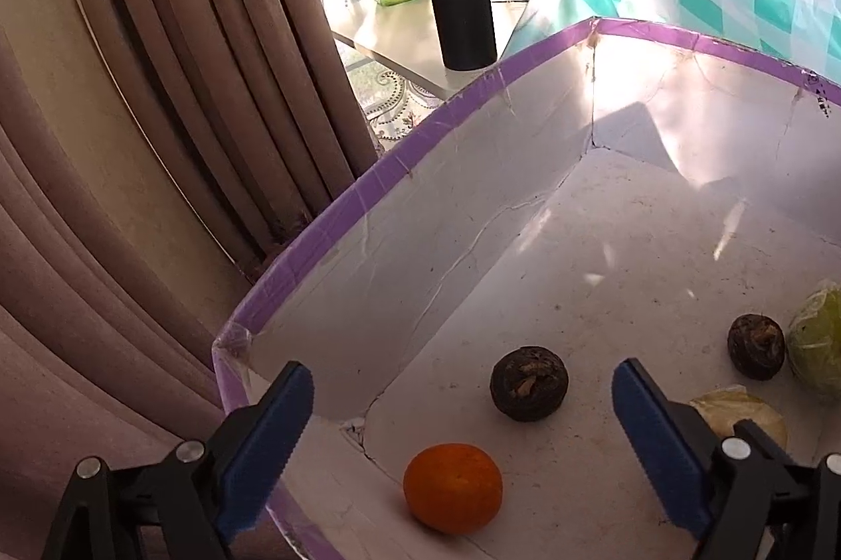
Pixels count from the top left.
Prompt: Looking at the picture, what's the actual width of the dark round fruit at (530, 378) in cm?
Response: around 4.0 centimeters

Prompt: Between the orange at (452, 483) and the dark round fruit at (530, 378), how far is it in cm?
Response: around 6.5 centimeters

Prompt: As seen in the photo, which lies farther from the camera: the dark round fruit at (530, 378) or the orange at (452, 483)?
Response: the dark round fruit

